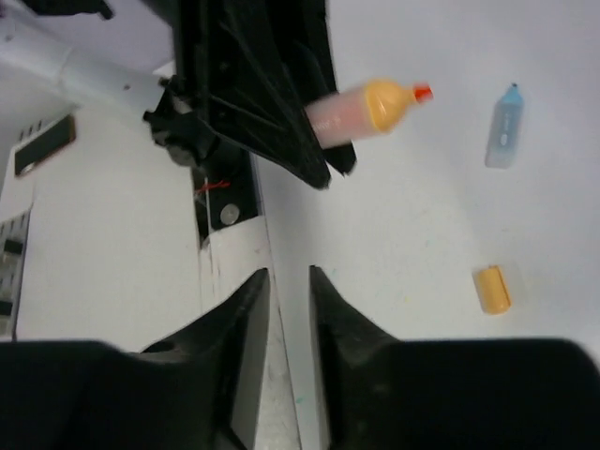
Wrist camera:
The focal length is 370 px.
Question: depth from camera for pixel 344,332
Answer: Roughly 8.2 cm

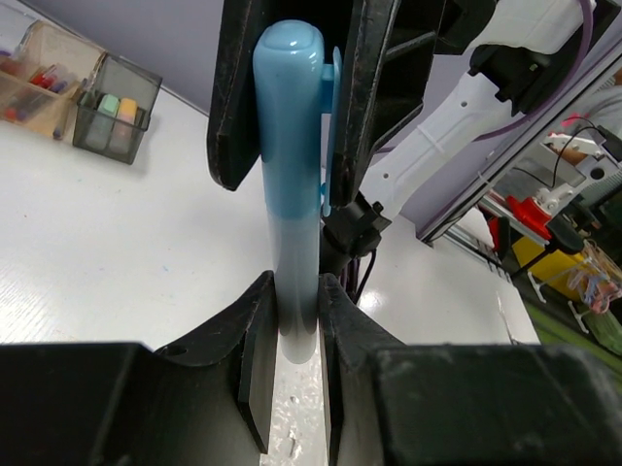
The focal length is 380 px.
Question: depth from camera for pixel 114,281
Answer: Roughly 38.6 cm

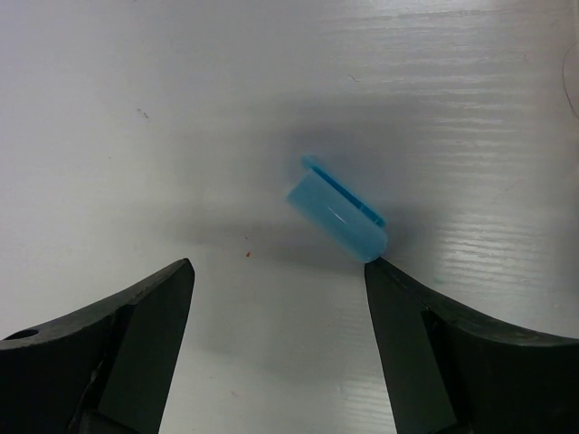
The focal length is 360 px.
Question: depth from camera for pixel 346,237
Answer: Roughly 13.7 cm

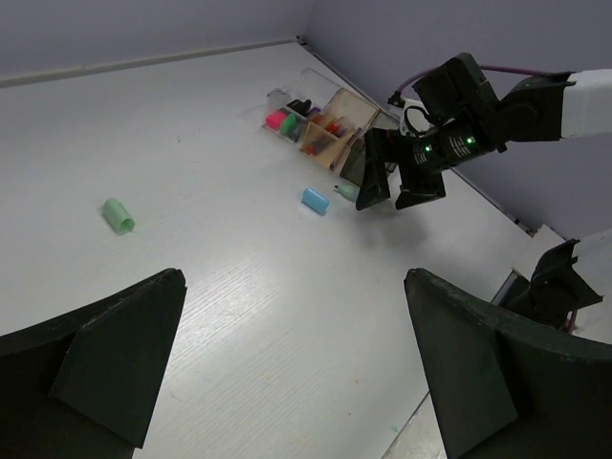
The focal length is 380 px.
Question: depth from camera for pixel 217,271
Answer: Roughly 46.1 cm

